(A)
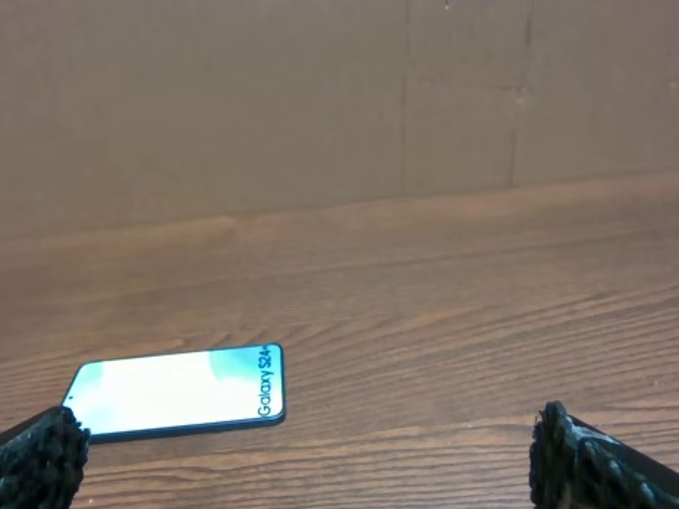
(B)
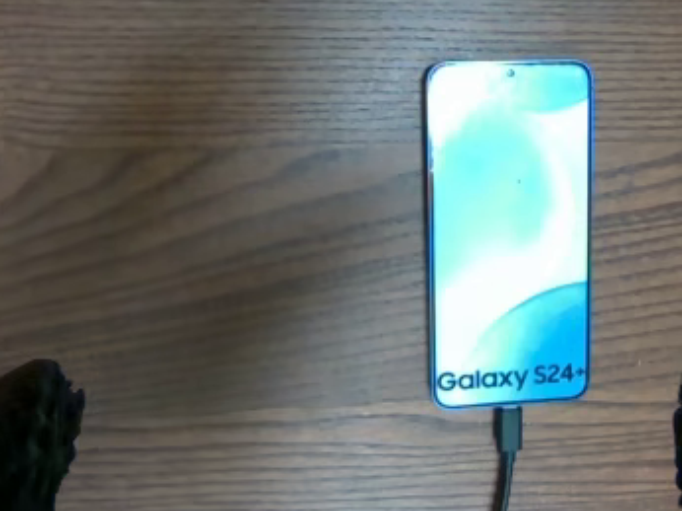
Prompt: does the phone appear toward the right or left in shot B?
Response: right

